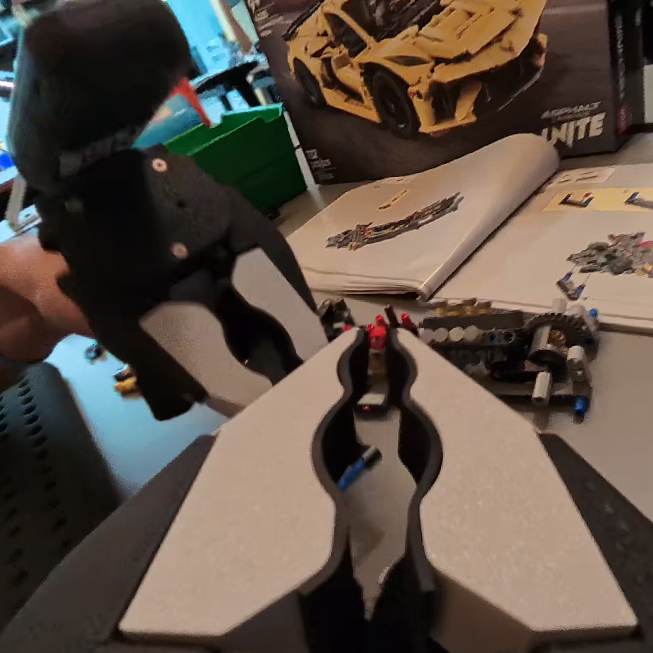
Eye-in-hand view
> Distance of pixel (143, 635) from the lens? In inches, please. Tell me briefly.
Depth: 2.5 inches.
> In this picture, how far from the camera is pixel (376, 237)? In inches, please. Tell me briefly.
Roughly 19.3 inches from the viewpoint.
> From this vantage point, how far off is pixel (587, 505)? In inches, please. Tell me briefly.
2.9 inches.
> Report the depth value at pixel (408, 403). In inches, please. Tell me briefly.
About 4.0 inches.
